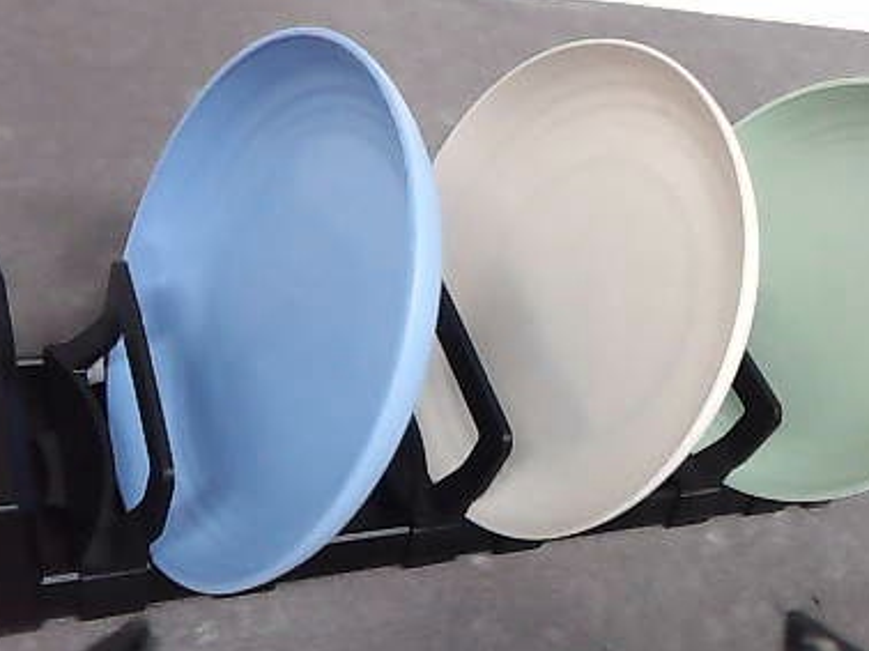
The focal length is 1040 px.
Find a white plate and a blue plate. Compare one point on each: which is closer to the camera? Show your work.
White plate: pixel (591, 178), depth ≈ 44.8 cm
Blue plate: pixel (286, 235), depth ≈ 40.0 cm
Compare the depths: 40.0 < 44.8
Answer: blue plate
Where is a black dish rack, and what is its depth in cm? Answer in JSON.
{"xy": [70, 553], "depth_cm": 38.4}
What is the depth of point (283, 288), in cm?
39.8
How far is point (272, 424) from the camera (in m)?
0.392
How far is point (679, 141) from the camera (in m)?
0.400
